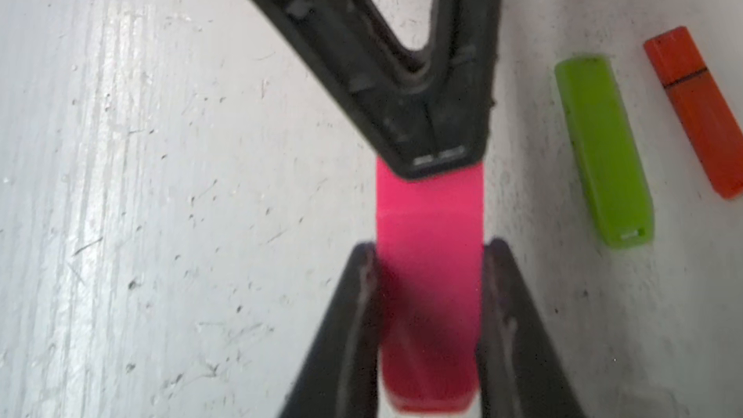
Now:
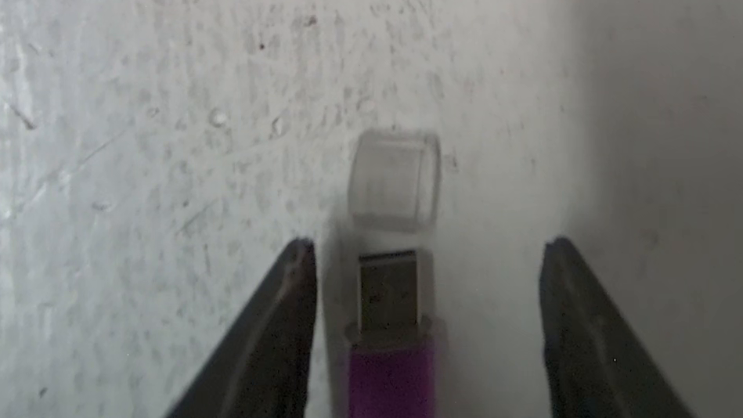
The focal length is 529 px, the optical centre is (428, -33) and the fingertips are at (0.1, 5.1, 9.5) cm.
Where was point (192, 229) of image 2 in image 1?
out of view
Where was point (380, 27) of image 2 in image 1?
[627, 300]
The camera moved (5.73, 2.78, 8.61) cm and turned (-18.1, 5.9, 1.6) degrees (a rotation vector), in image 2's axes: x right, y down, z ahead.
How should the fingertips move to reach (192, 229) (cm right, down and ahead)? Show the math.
In image 1: out of view, so can't triangulate
Depth ≈ 10.2 cm
Right of the camera ≈ -4.6 cm
Down from the camera ≈ 4.7 cm
From the fingertips = (right, down, depth) - fingertips = (-4.6, 4.7, 10.2) - (0.1, 5.1, 9.5) = (-4.7, -0.4, 0.7) cm
Between the fingers? maybe
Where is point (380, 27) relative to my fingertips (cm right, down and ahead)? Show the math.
In image 1: (627, 300)
Lens distortion: small
Without the rotation = (627, 300) rotated by (18.1, -5.9, -1.6) degrees = (552, 90)
Parallax in x = 552 - 380 = 172 px
Pixels from centre = 552 - 428 = 124 px
Depth = (focal length · move right - pixels from centre · move ahead) / parallax = (529 · 5.73 - 124 · 8.61) / 172 = (3031.17 - 1067.64) / 172 = 1963.53 / 172 = 11.4 cm
Right of the camera = (x - centre x) · depth / focal length = (380 - 428) · 11.4 / 529 = -1.0 cm
Down from the camera = (y - centre y) · depth / focal length = (27 - (-33)) · 11.4 / 529 = 1.3 cm
From the fingertips = (right, down, depth) - fingertips = (-1.0, 1.3, 11.4) - (0.1, 5.1, 9.5) = (-1.1, -3.8, 1.9) cm
Between the fingers? no
